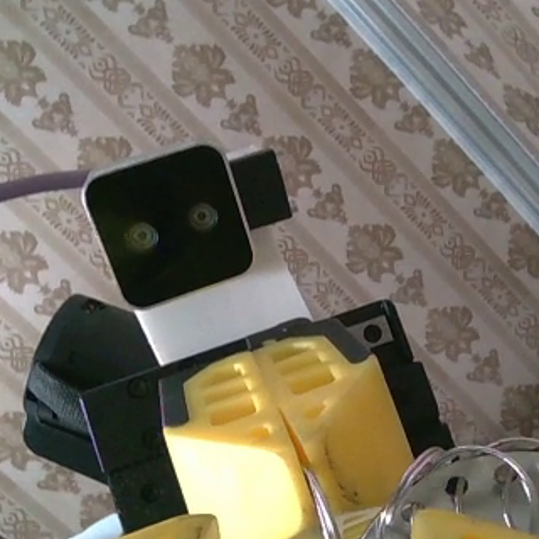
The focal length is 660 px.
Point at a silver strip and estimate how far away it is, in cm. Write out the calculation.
Pixel: (421, 63)
Edges: (435, 116), (470, 85)
Size in pixels = √((470 − 435)² + (116 − 85)²) = 47 px
True size ≈ 5.0 cm
Depth = focal length × true size ÷ size in pixels = 660 × 5.0 ÷ 47 = 70.2 cm
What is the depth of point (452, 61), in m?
0.706
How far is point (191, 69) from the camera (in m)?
0.707
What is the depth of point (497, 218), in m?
0.773
